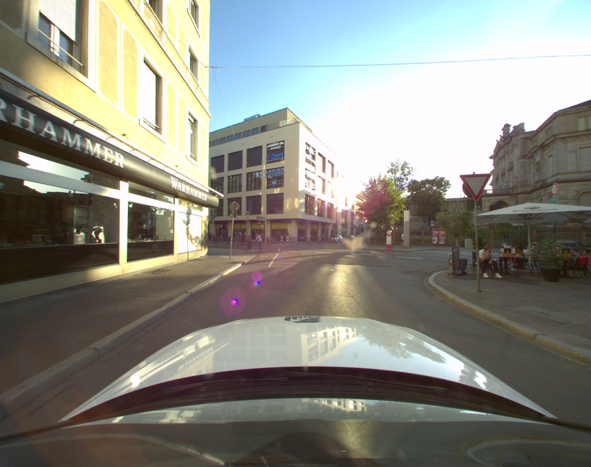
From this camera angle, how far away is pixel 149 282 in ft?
21.2

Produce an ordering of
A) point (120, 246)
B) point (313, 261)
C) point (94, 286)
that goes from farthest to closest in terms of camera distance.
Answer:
point (313, 261), point (120, 246), point (94, 286)

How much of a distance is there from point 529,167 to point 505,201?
19.8 feet

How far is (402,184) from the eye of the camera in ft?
159

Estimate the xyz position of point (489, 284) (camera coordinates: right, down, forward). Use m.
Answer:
(5.89, 1.61, 6.85)

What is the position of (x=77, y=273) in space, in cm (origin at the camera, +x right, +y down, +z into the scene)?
(-538, 99, 535)

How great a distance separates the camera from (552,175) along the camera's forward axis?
27.8 meters

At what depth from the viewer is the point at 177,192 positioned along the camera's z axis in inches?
363

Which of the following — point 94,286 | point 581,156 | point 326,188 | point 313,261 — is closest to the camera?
point 94,286

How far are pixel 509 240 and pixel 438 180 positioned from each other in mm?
59348

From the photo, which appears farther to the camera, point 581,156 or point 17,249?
point 581,156

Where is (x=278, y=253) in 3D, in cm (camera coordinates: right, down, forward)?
(-161, 157, 1676)

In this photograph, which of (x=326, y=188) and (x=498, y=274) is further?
(x=326, y=188)

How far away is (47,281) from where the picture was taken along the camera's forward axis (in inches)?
186

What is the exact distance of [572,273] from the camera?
9.11 metres

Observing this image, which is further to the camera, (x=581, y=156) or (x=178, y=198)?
(x=581, y=156)

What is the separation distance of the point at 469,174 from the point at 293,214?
30216mm

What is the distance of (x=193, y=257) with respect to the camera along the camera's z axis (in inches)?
466

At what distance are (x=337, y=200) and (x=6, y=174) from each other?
176ft

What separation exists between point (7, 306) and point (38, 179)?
96.4 inches

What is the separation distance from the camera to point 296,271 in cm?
891

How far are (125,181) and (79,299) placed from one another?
3756mm

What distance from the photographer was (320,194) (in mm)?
42474
